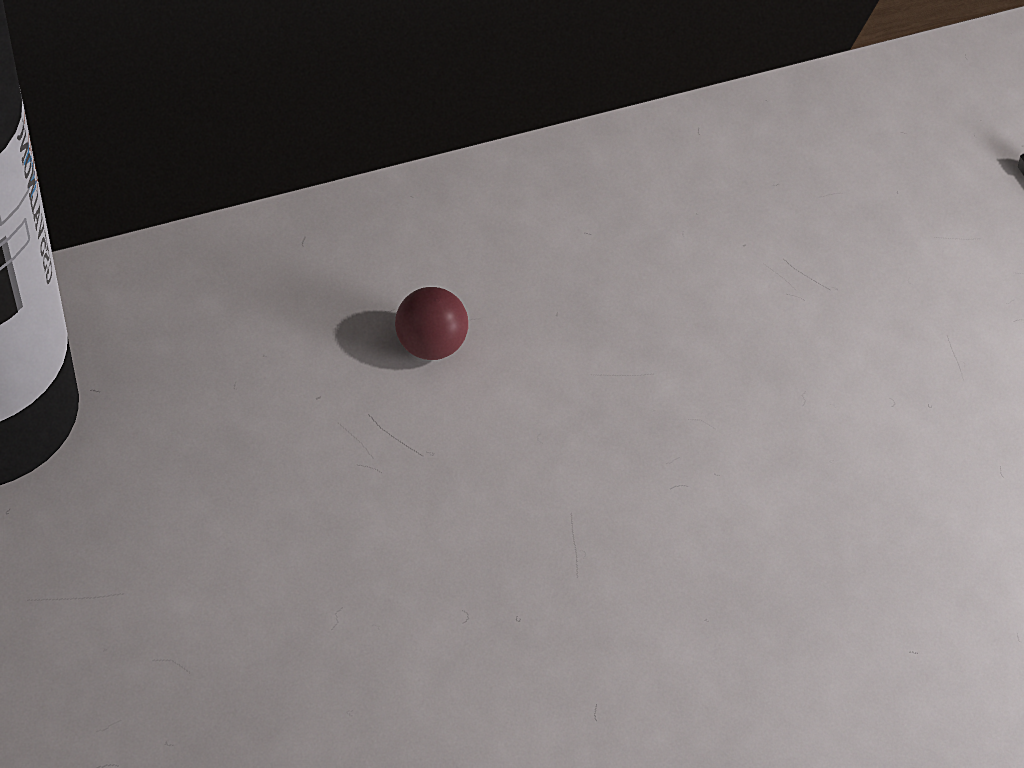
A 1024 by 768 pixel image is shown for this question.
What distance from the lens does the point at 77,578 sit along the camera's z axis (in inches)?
14.61

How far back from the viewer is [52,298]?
0.348 m

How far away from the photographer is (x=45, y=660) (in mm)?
353

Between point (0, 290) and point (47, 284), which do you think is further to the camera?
point (47, 284)

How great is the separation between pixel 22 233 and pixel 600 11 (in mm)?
799

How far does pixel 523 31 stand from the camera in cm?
96.7

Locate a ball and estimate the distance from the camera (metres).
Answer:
(431,323), 0.438 metres

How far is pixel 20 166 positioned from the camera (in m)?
0.296

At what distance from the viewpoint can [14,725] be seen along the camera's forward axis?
339 millimetres

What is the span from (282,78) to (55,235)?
0.752 ft

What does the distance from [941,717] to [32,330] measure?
0.374 metres

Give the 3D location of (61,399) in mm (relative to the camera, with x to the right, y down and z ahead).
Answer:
(-167, 6, 383)

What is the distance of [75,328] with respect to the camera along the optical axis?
430mm

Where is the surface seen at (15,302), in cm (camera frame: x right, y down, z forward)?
(-15.5, -2.5, 32.2)

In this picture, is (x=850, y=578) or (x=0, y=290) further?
(x=850, y=578)

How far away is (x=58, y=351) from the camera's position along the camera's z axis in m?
0.366

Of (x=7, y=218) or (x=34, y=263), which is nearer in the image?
(x=7, y=218)

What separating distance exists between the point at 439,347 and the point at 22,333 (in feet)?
0.550
